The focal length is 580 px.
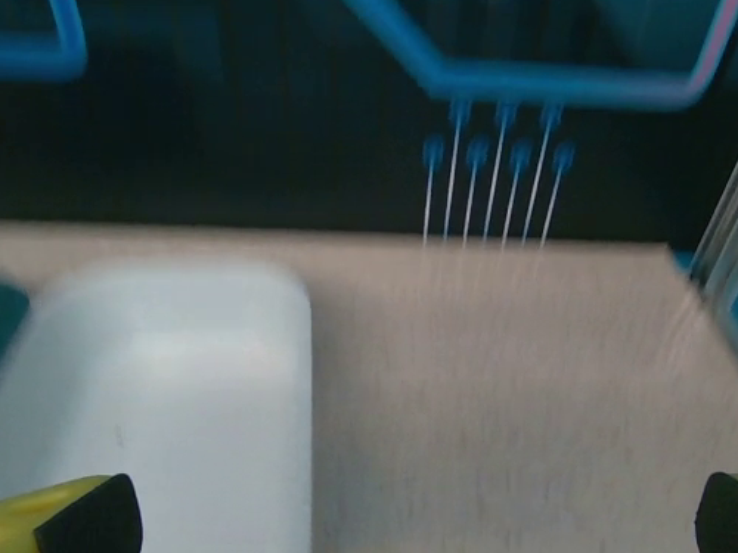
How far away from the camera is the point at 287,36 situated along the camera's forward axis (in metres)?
0.43

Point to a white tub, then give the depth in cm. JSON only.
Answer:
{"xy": [142, 418], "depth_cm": 35.7}

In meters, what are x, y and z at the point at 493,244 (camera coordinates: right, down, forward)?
(0.112, -0.029, 0.511)

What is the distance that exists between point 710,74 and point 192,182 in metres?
0.42

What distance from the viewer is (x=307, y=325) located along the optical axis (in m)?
0.35

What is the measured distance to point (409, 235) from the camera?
51.9 centimetres

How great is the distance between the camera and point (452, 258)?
0.49 meters

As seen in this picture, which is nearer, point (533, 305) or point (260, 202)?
point (533, 305)

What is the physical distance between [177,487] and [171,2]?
323mm

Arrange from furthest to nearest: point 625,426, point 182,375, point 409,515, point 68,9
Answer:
point 68,9 → point 182,375 → point 625,426 → point 409,515

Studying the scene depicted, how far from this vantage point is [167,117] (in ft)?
1.53

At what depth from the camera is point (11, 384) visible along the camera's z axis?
1.026ft

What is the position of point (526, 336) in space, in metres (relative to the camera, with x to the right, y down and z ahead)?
(0.116, 0.045, 0.420)

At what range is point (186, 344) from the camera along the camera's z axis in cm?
40.5

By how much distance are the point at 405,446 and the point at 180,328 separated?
0.18 m

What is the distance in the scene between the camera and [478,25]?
415 millimetres

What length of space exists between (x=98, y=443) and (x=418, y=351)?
207 millimetres

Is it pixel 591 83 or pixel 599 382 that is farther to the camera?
pixel 591 83
